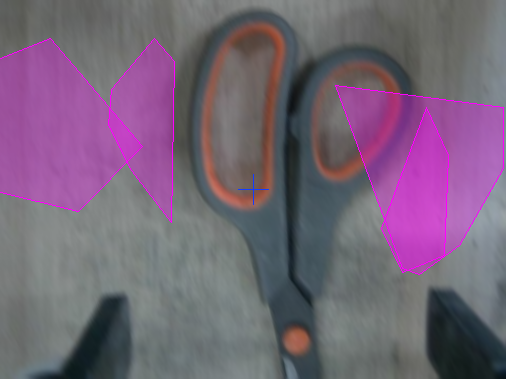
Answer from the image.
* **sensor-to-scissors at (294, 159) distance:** 176 millimeters
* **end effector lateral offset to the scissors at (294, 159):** 8 millimeters to the right
